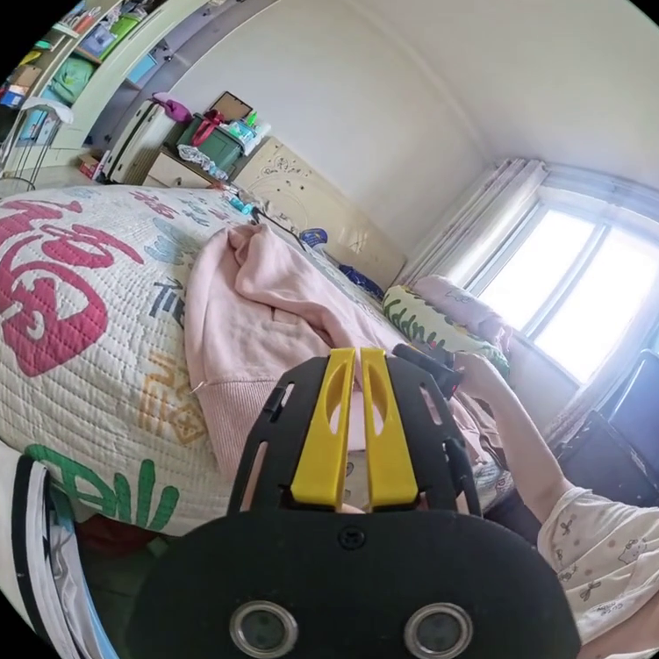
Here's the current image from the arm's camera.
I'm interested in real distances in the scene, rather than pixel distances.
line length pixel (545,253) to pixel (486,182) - 4 feet
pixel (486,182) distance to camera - 8 feet
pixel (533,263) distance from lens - 6 feet
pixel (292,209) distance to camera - 8 feet
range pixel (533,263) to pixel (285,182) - 9 feet
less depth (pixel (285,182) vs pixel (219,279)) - Pixel (219,279)
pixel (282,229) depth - 7 feet
